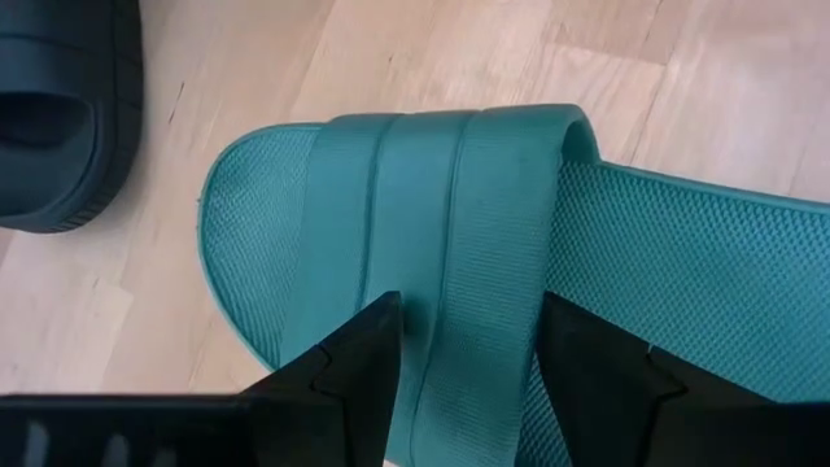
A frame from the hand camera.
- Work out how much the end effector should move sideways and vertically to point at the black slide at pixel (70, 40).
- 16.0 centimeters left, then 7.4 centimeters up
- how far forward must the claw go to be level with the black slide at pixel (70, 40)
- around 9.9 centimeters
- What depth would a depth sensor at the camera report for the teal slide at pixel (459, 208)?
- around 10.3 centimeters
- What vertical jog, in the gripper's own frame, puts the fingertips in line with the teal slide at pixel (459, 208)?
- 2.7 centimeters up
